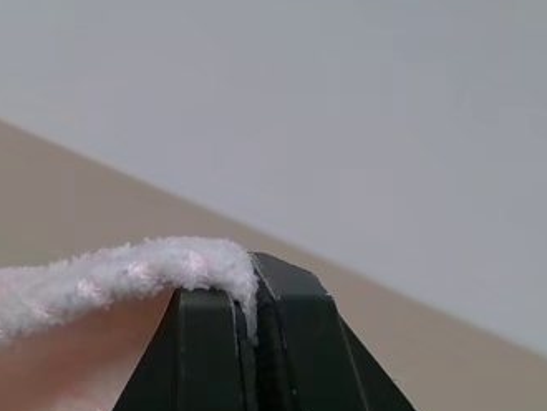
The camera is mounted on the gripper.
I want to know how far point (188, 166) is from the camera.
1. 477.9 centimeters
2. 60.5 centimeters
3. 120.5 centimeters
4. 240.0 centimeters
2.
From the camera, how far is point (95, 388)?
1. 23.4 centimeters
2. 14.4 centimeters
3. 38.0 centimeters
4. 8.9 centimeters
4.
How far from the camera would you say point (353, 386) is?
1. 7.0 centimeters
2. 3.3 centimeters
1.
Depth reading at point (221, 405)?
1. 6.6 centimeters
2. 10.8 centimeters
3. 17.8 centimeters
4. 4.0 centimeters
1.
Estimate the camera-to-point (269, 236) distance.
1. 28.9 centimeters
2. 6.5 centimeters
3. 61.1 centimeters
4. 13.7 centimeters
3.
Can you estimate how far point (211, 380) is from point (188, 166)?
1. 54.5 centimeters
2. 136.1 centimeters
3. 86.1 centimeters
1.
